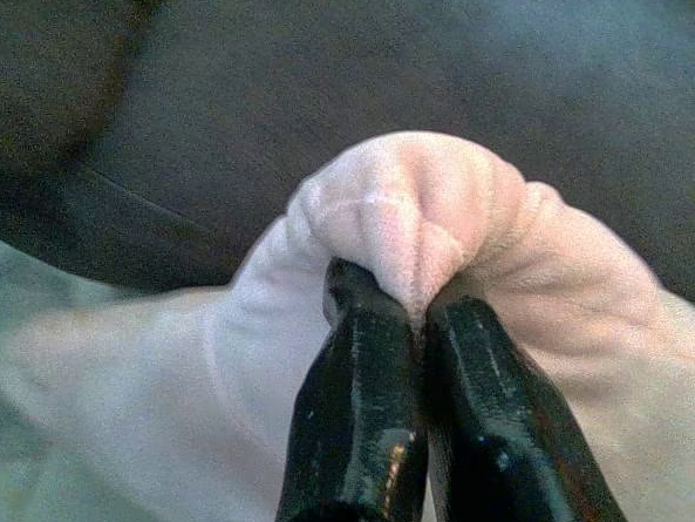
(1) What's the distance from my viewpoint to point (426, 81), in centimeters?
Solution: 33.8 centimeters
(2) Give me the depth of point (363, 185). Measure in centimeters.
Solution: 9.3 centimeters
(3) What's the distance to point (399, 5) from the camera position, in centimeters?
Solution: 35.5 centimeters
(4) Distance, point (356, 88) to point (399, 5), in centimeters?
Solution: 8.0 centimeters
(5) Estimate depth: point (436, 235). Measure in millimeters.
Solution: 84 millimeters
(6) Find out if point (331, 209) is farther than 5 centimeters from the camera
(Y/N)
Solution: Y
